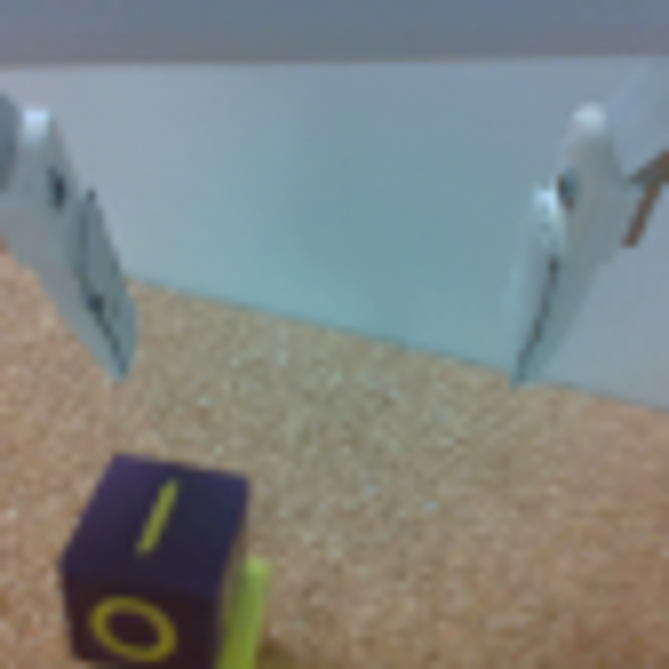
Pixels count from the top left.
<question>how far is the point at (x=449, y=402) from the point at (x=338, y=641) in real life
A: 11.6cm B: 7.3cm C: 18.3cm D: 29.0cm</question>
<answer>A</answer>
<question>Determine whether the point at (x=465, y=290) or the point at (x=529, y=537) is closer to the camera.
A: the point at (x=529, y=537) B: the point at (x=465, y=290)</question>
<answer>A</answer>
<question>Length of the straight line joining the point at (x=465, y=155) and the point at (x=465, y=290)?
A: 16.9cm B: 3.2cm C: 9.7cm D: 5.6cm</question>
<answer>D</answer>
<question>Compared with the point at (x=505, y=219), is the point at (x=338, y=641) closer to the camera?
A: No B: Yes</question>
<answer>B</answer>
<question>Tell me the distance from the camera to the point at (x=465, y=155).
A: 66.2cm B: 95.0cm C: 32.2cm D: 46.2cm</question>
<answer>C</answer>
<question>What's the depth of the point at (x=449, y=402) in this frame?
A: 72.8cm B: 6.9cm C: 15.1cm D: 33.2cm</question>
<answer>D</answer>
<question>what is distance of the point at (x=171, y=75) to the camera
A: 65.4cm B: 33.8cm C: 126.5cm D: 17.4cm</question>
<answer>B</answer>
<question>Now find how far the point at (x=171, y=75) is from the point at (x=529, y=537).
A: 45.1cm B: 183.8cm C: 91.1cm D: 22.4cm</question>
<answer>D</answer>
